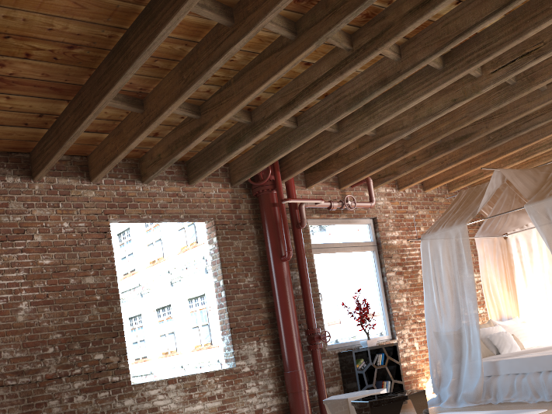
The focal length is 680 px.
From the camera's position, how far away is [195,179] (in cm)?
821

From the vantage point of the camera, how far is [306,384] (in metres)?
8.14

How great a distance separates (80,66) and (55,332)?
2.73 meters

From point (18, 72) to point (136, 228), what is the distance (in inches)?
1189

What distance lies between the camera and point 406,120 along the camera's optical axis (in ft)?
25.7

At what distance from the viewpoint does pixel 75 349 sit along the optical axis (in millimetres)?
7069

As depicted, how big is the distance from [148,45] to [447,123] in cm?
418

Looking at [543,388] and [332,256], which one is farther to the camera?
[332,256]

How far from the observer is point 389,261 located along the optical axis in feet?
32.5

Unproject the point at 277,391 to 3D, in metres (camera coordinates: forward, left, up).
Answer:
(8.26, -0.02, -2.26)

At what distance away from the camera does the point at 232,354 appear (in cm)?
809

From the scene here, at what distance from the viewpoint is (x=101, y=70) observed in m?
5.80

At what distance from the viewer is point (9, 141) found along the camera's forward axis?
700cm

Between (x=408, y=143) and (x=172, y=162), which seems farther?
(x=408, y=143)

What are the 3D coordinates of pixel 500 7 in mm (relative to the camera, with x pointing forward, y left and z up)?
(5440, -1750, 1555)

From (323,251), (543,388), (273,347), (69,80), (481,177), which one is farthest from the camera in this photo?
(481,177)

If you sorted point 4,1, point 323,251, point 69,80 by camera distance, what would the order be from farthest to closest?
1. point 323,251
2. point 69,80
3. point 4,1

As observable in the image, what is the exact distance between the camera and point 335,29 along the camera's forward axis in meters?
5.31

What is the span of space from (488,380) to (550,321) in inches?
75.2

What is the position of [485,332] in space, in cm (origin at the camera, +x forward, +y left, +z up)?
(845, -268, -158)

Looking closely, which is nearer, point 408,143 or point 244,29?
point 244,29

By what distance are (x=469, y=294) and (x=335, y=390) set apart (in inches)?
88.6

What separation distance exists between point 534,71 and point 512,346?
3.34 m
